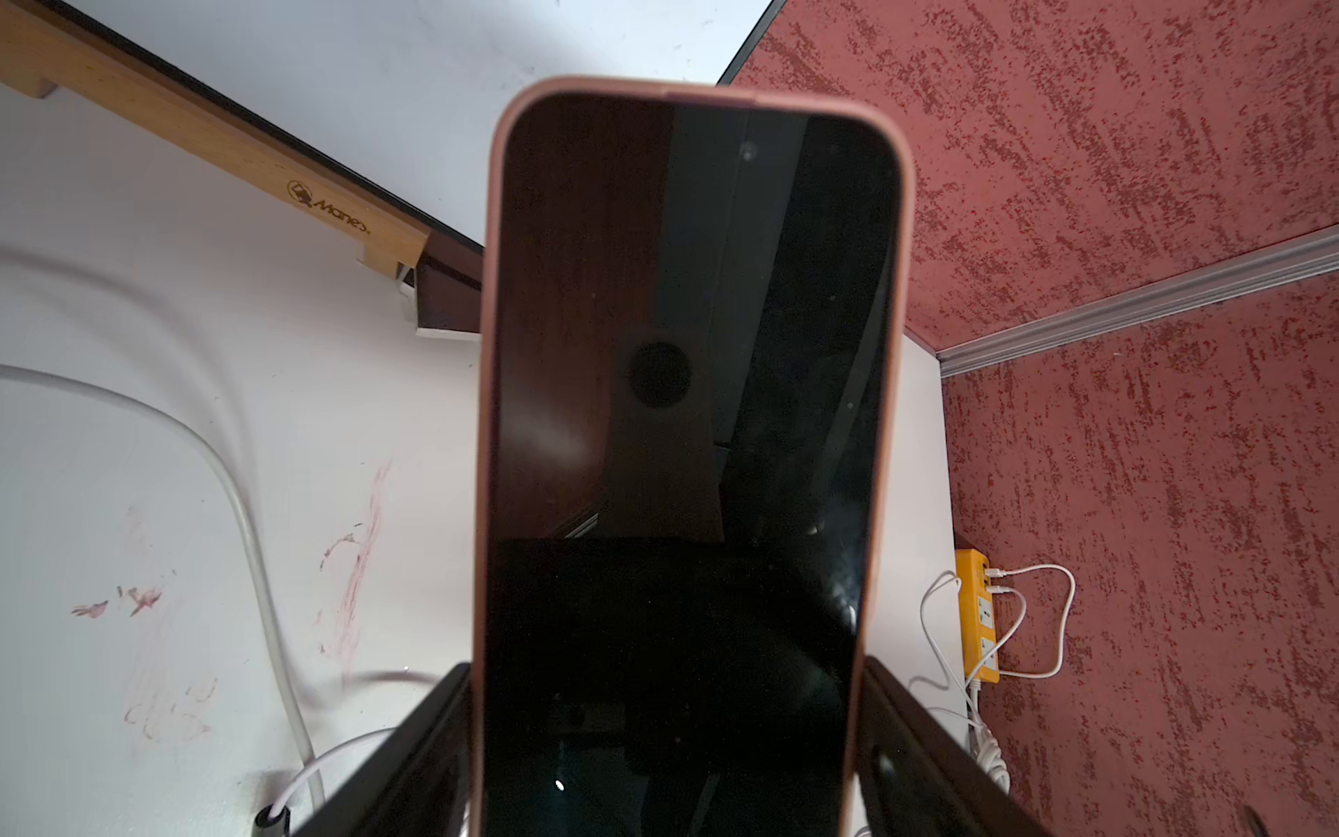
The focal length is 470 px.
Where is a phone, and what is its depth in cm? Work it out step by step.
Location: (699, 219)
Edge pixels: (479, 454), (879, 479)
Span in the image = √((879 − 479)² + (479 − 454)²) = 401 px
Actual span ≈ 7.1 cm
Distance from the camera = focal length × actual span / span in the image = 470 × 7.1 / 401 = 8.3 cm
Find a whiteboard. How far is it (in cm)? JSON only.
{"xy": [388, 82], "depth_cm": 22.0}
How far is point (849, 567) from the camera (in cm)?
8.6
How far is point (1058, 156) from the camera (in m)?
0.463
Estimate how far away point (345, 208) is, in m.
0.237
